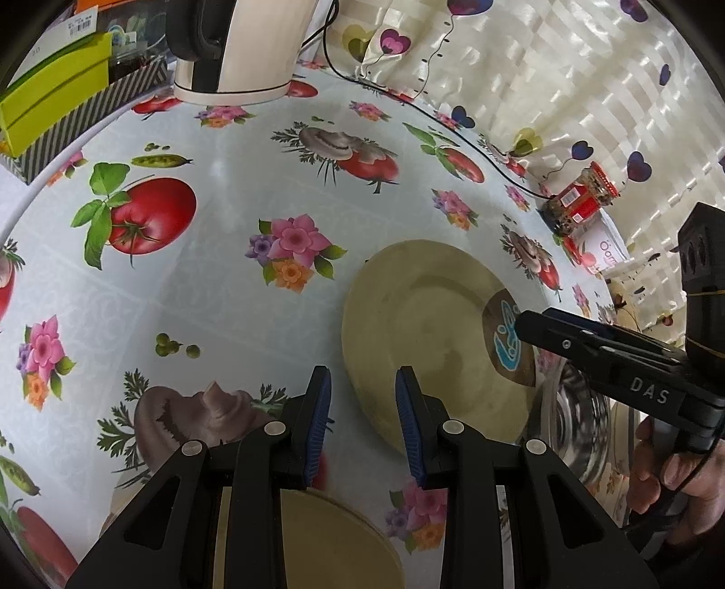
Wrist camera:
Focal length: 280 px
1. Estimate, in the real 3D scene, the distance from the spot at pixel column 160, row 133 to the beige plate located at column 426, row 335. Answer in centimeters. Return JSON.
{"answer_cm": 27.4}
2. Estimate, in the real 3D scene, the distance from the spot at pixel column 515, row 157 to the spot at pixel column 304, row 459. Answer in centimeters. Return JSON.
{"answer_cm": 54.8}
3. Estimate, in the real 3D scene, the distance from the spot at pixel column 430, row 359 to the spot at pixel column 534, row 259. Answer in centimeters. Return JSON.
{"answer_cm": 22.0}
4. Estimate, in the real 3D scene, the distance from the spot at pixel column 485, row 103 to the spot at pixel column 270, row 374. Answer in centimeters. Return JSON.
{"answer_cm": 47.3}
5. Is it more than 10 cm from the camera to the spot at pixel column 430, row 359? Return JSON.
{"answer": true}
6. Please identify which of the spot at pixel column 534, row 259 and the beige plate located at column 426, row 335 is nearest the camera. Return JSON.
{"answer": "beige plate located at column 426, row 335"}
